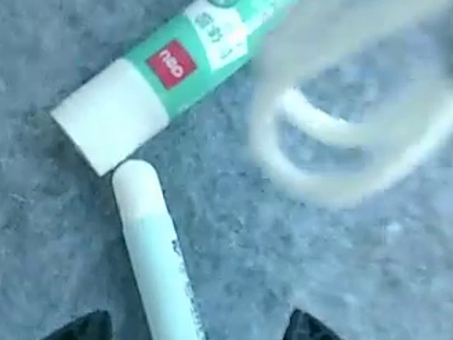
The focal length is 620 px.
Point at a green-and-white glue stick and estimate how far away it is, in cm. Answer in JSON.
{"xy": [130, 101], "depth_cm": 14.9}
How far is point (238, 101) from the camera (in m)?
0.165
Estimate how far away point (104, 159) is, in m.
0.152
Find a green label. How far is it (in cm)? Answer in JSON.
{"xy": [210, 39], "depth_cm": 14.9}
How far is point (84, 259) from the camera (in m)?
0.158
